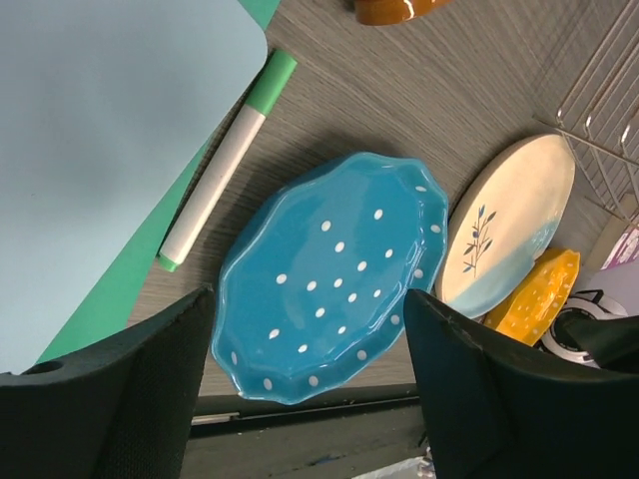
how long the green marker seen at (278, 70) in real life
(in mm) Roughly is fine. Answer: 121
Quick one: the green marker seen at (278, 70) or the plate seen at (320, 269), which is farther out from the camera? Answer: plate
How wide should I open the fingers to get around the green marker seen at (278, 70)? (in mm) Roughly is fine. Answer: 11
